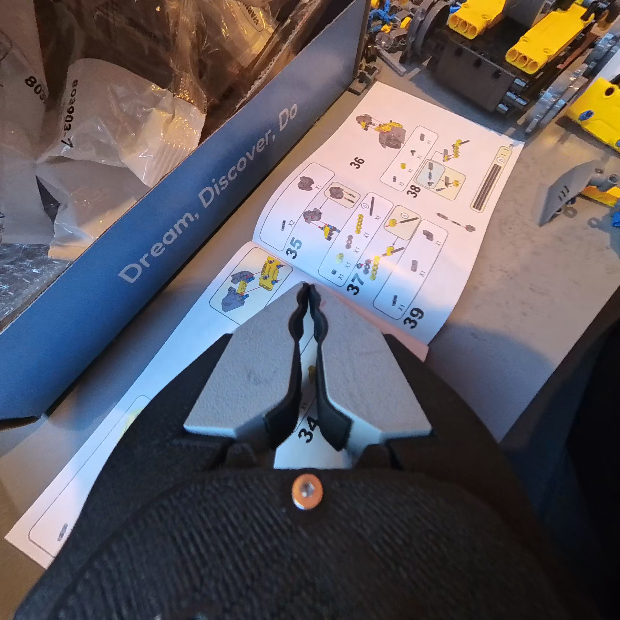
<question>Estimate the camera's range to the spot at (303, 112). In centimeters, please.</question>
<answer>approx. 17.8 centimeters</answer>
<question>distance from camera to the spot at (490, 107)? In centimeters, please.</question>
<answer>approx. 19.6 centimeters</answer>
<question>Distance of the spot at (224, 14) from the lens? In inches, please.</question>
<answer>approx. 6.3 inches</answer>
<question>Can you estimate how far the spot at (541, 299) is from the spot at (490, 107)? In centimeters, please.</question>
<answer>approx. 15.0 centimeters</answer>
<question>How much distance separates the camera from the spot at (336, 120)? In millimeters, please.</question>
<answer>approx. 203 millimeters</answer>
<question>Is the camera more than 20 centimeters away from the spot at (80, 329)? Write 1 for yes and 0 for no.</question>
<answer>0</answer>
